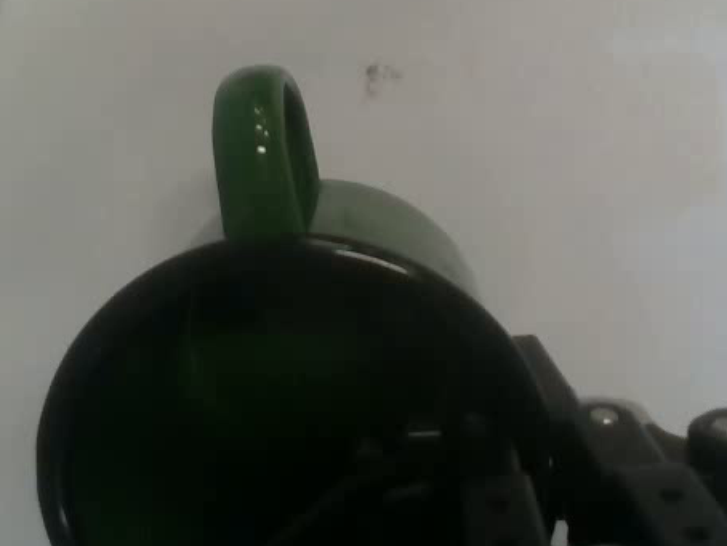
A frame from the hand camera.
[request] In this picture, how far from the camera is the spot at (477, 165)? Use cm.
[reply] 26.2 centimeters.
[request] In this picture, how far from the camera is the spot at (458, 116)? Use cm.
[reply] 26.2 centimeters.
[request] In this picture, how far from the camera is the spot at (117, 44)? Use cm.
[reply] 28.1 centimeters.
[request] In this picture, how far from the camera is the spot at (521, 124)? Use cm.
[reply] 25.9 centimeters.
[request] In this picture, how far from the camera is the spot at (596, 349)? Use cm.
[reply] 26.0 centimeters.
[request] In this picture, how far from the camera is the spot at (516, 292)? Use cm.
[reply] 26.3 centimeters.
